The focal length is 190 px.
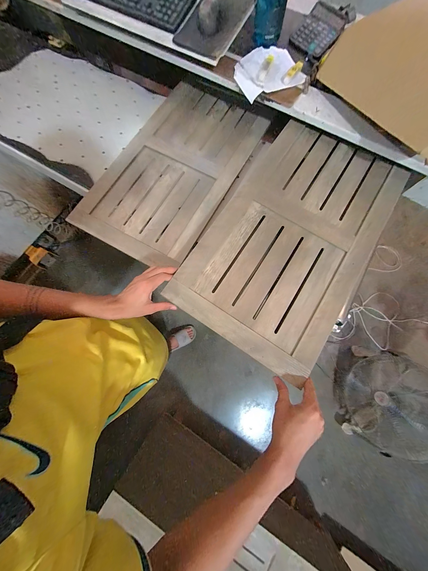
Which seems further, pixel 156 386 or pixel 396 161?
pixel 156 386

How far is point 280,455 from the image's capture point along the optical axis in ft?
1.07

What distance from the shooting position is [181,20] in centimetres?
58.1

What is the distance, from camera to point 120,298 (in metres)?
0.42

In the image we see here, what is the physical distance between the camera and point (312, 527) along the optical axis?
107.8 cm

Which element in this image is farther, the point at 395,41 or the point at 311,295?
the point at 395,41

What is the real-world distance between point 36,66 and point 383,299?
2434 mm

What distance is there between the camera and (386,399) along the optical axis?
3.577 feet

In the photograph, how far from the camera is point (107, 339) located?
422mm

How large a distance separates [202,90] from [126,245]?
0.70 meters

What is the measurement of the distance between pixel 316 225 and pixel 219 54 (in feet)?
1.95

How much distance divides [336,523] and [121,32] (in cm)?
266.2

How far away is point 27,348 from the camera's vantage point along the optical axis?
0.915 ft

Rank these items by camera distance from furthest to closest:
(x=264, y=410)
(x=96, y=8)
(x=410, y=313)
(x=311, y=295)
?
1. (x=410, y=313)
2. (x=264, y=410)
3. (x=96, y=8)
4. (x=311, y=295)

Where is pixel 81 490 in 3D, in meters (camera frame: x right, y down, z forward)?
(-0.148, 0.230, 0.211)

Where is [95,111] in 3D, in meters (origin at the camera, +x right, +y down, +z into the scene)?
(-0.441, -0.649, 0.702)

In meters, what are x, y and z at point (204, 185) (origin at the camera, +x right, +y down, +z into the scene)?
(-0.031, -0.325, 0.615)

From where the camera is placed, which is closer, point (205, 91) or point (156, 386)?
point (205, 91)

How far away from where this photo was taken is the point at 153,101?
0.71 metres

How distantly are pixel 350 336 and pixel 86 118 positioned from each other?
78.13 inches

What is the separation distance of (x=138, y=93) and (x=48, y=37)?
0.94 meters

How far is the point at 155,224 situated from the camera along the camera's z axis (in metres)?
0.59

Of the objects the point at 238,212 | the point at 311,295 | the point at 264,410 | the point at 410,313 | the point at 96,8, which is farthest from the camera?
the point at 410,313
